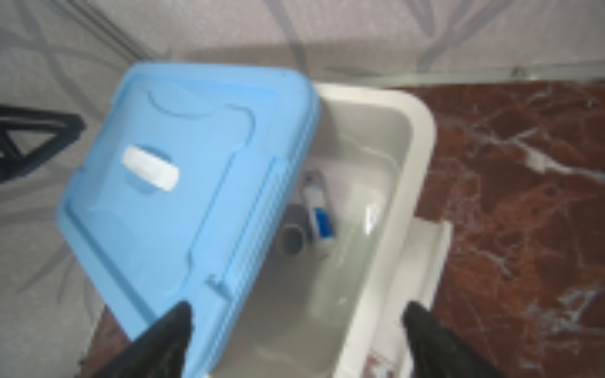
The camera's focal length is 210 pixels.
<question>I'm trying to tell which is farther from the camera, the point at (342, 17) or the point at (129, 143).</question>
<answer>point at (342, 17)</answer>
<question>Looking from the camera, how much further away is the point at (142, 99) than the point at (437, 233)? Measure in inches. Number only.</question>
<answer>5.6</answer>
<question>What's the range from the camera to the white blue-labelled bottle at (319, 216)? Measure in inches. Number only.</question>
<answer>11.6</answer>
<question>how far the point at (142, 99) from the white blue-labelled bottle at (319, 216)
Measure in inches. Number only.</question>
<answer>10.7</answer>
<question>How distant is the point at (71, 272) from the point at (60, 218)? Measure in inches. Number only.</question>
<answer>11.9</answer>
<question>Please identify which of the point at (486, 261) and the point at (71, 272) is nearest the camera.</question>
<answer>point at (486, 261)</answer>
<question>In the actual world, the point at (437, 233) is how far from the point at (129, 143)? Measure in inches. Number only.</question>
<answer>13.0</answer>
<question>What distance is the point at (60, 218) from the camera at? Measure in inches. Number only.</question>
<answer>11.1</answer>
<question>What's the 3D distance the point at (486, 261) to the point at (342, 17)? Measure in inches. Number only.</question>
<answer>13.7</answer>
